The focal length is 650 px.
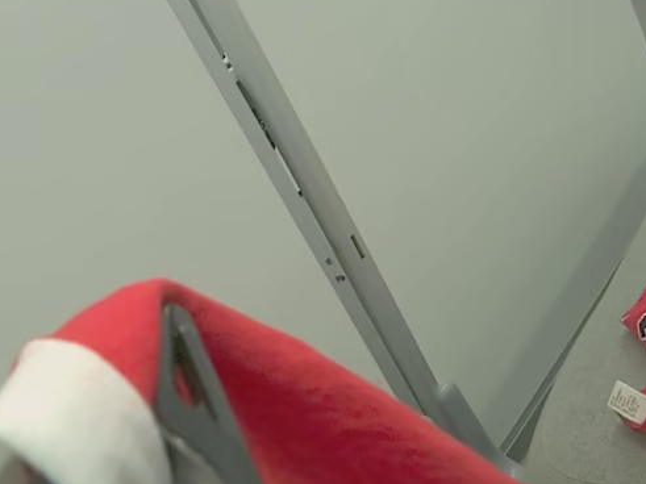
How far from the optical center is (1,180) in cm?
52.9

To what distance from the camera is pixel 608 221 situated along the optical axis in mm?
1323

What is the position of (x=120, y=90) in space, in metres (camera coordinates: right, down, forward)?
(-0.201, -0.158, 0.639)

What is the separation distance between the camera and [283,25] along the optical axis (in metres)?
0.813

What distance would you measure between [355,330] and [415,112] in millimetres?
321

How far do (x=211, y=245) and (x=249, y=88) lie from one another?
19.9 cm

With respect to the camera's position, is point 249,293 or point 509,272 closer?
point 249,293

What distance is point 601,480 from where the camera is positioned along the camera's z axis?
0.606 m

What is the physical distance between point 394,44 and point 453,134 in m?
0.163

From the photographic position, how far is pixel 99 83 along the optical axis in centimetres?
61.9

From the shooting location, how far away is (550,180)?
1.201 metres

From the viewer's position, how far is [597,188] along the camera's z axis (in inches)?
51.41

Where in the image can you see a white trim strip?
(73,429)

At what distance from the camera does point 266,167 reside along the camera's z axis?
0.781 metres

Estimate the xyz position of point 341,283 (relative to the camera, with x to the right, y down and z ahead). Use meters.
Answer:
(0.021, 0.052, 0.849)

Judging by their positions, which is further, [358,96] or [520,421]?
[520,421]

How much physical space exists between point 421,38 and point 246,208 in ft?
1.334

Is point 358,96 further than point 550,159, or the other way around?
point 550,159
